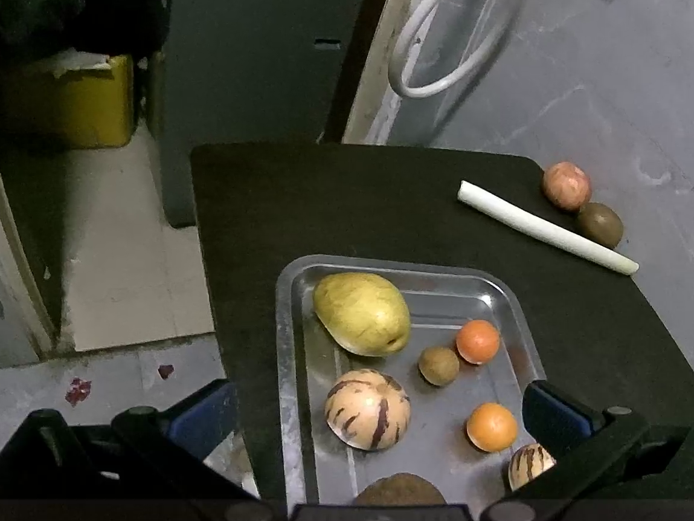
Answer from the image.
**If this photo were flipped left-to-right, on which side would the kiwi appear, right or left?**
Left.

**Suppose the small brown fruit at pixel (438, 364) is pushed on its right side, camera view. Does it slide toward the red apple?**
No.

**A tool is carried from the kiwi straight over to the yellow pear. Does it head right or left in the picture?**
Left.

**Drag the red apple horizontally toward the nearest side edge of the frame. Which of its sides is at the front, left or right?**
Right.

